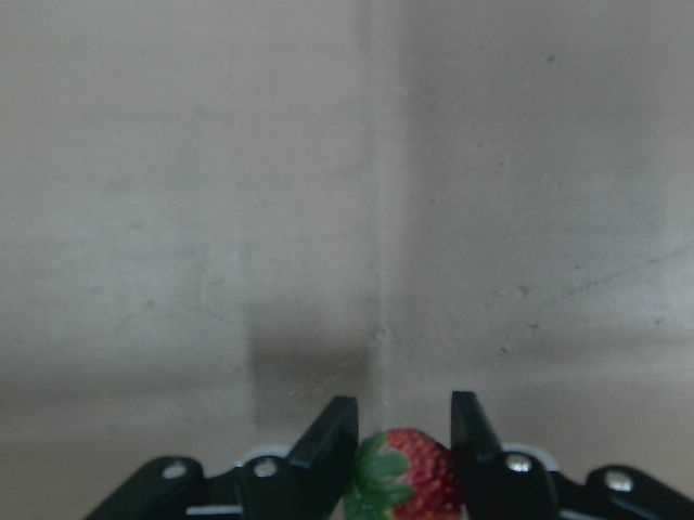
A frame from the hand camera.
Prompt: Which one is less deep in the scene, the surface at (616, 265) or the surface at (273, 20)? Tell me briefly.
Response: Looks like the surface at (273, 20).

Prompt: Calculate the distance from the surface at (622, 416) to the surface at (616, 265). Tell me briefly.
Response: ~5.7 cm

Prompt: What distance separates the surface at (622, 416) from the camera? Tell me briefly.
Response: Somewhere near 18.7 cm.

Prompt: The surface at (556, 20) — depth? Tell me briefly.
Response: 16.9 cm.

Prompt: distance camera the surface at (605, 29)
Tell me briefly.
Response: Somewhere near 17.2 cm.

